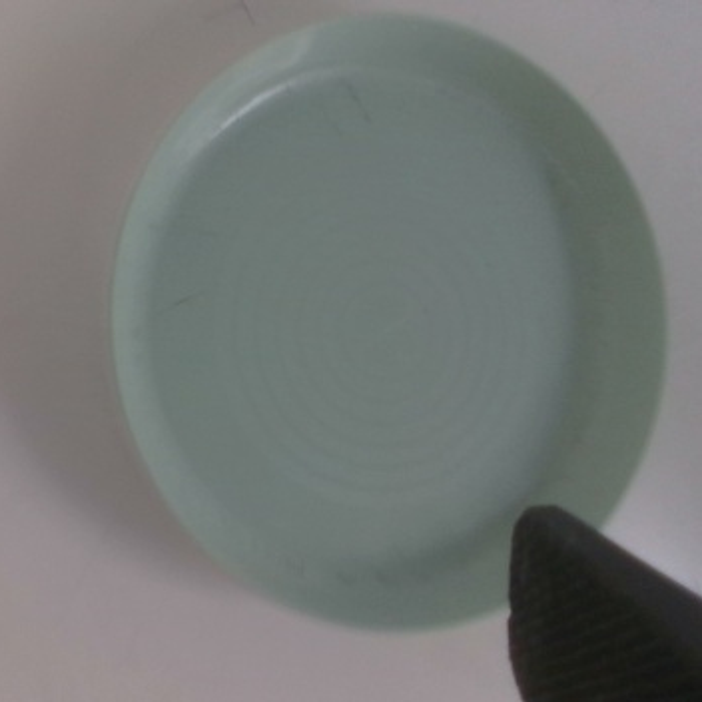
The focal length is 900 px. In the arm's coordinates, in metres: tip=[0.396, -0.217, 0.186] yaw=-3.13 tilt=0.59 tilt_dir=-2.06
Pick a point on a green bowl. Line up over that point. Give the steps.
Green bowl: at (391, 292)
Going straight down, the gripper lands at: (76, 530)
Offset right in the image ≈ 0.104 m
Offset up in the image ≈ 0.072 m
Image right, in the arm's axes = (cos(yaw), sin(yaw)) = (cos(-3.13), sin(-3.13)) = (-1.000, -0.012)
Image up, in the arm's axes = (-sin(yaw), cos(yaw)) = (0.012, -1.000)
Move = offset right × image right + offset up × image up = 0.104 × (-1.000, -0.012) + 0.072 × (0.012, -1.000) = (-0.103, -0.073) m
New position = tip + move = (0.396, -0.217) + (-0.103, -0.073) = (0.293, -0.290) m
Length of the move = √((-0.103)² + (-0.073)²) = 0.126 m
Lined up before the move (within 0.02 m)? 0.126 ≥ 0.02, so no
